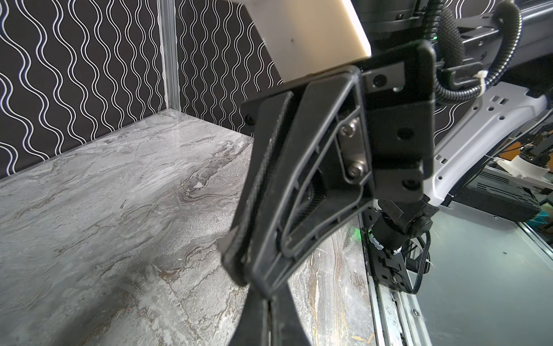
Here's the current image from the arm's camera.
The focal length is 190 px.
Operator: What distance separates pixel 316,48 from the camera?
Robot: 9.1 cm
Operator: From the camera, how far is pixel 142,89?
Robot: 64.1 cm
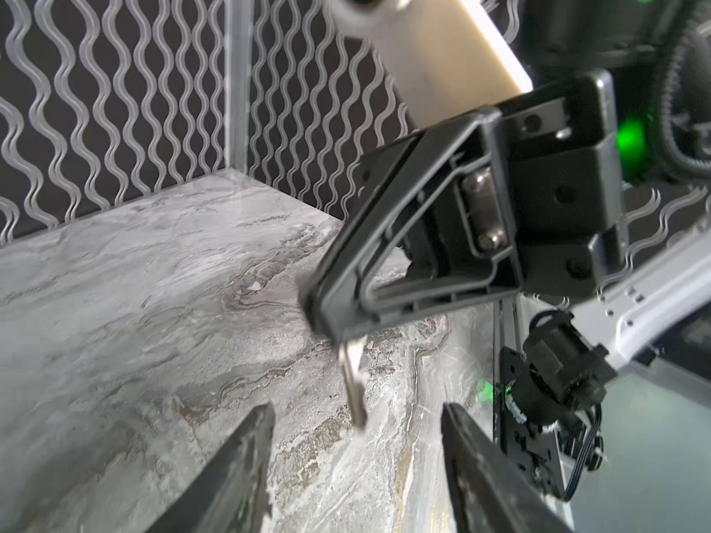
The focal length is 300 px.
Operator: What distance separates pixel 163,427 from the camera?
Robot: 31.8 cm
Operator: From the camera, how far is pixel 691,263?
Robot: 30.1 cm
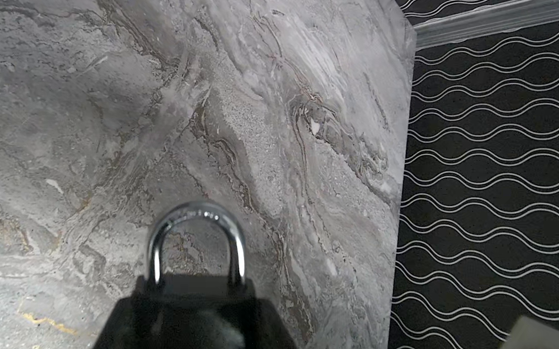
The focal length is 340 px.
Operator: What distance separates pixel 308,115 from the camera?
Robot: 45.2 cm
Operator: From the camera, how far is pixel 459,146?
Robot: 70.9 cm
